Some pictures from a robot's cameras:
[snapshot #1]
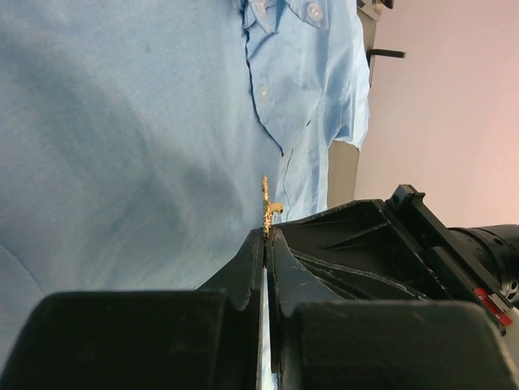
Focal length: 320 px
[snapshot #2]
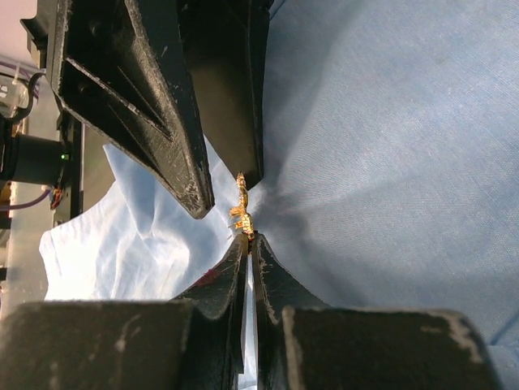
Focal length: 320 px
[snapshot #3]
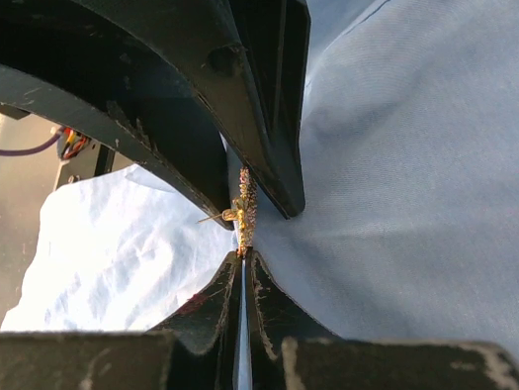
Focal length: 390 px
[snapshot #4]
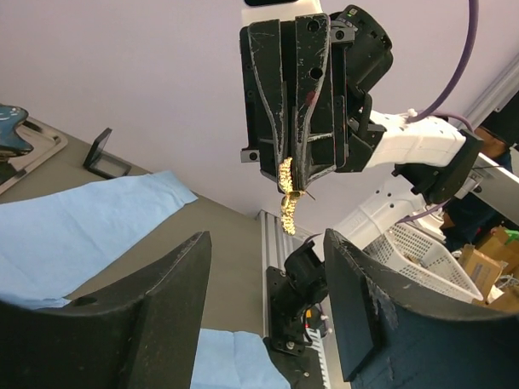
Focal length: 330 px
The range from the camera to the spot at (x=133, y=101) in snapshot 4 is 0.744 m.
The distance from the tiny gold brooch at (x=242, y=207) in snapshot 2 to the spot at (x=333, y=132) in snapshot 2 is 0.053 m.
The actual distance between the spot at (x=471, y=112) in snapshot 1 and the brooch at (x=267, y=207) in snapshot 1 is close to 0.794 m.
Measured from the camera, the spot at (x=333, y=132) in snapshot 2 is 0.134 m away.
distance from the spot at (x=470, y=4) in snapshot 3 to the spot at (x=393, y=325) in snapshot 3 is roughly 0.141 m
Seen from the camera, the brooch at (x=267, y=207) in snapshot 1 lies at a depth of 0.143 m.
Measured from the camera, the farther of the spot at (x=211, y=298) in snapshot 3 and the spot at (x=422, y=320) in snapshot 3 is the spot at (x=422, y=320) in snapshot 3.
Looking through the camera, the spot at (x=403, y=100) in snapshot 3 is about 0.182 m away.
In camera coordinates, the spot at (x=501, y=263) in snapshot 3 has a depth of 0.136 m.
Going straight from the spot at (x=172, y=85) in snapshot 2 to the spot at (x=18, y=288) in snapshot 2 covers 0.694 m.
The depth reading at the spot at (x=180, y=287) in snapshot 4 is 0.100 m.
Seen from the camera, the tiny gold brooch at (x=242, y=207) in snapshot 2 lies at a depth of 0.151 m.
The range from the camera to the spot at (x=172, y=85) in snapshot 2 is 0.109 m.
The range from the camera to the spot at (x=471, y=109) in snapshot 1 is 0.734 m.
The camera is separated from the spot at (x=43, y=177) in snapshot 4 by 0.605 m.
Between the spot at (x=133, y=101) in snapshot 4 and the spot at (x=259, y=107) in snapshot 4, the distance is 0.602 m.
